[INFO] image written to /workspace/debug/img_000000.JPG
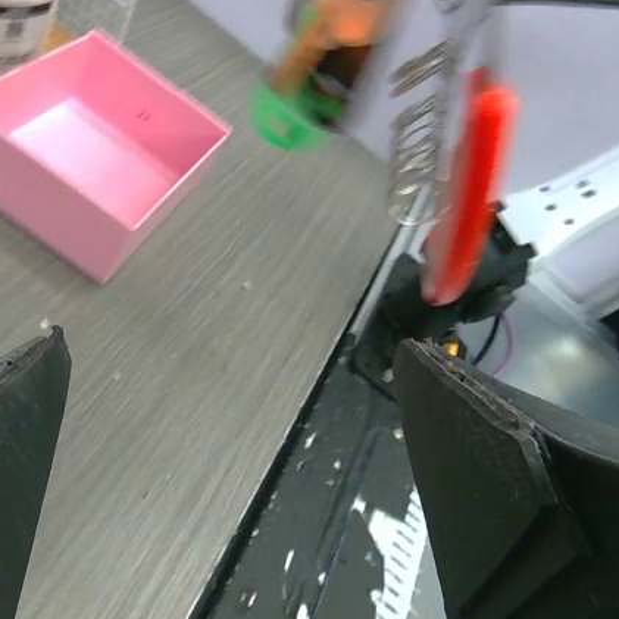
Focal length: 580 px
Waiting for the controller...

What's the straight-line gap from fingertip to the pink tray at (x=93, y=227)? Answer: 0.281 metres.
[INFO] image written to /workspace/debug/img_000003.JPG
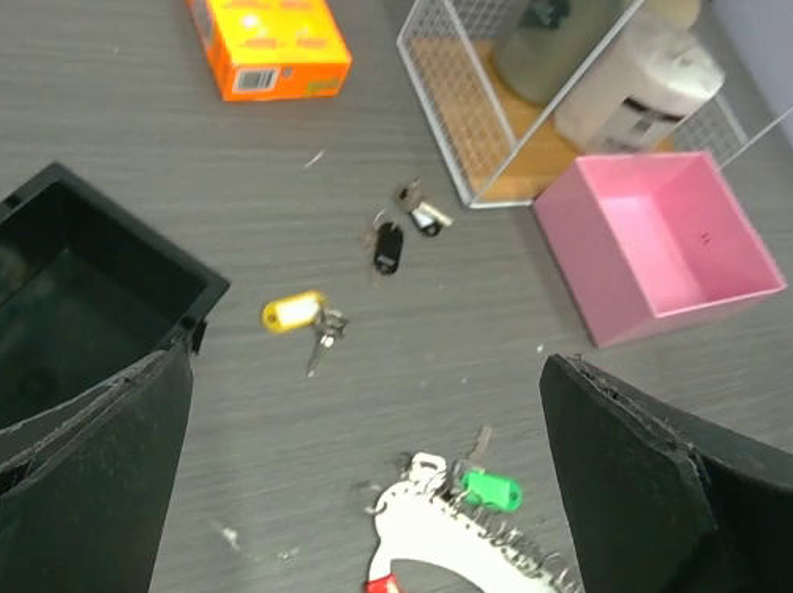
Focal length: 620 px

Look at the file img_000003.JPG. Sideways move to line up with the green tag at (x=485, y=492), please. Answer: Right by 0.073 metres.
